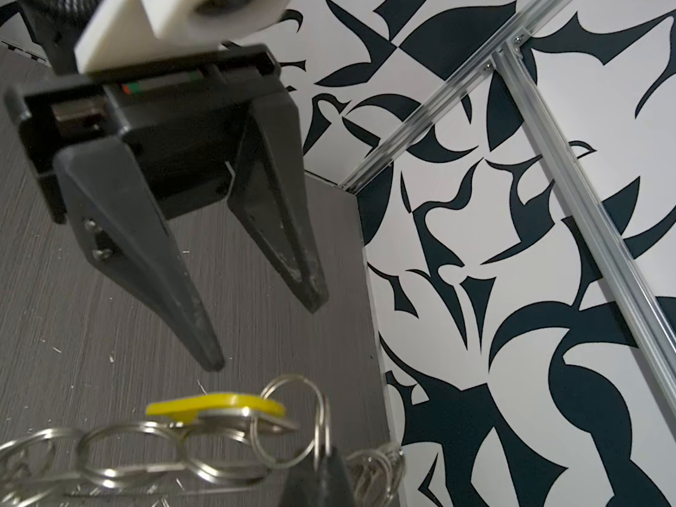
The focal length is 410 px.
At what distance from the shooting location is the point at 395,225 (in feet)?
2.822

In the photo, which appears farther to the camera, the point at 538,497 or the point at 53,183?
the point at 538,497

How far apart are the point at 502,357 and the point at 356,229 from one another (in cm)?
38.9

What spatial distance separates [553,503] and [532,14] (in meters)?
0.681

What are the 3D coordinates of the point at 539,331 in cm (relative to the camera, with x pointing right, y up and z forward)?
(27.9, -10.1, 59.0)

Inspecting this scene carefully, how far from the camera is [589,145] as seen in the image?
0.587 metres

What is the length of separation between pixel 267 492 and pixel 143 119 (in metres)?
0.514

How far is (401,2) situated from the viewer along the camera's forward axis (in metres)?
0.654

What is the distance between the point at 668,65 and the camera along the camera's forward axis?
52.9 cm

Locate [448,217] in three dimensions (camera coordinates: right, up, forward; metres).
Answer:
(0.200, 0.063, 0.759)

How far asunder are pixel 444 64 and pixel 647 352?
1.782 feet

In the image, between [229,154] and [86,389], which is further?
[86,389]

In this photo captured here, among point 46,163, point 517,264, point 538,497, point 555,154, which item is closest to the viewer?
point 46,163

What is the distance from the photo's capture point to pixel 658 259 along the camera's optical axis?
0.497m

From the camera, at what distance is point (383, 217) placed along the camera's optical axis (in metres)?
0.895

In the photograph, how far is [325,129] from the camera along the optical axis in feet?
2.807

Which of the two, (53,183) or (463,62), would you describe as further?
(463,62)

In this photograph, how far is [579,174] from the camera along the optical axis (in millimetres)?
560

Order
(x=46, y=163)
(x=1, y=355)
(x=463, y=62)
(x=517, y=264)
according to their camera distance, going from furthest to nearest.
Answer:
(x=463, y=62)
(x=517, y=264)
(x=1, y=355)
(x=46, y=163)

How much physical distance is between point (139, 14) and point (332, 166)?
849 mm

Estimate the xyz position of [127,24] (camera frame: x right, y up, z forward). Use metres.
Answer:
(-0.062, 0.063, 0.113)

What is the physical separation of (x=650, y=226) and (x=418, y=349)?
1.254ft

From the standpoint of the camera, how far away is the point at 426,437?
0.689m
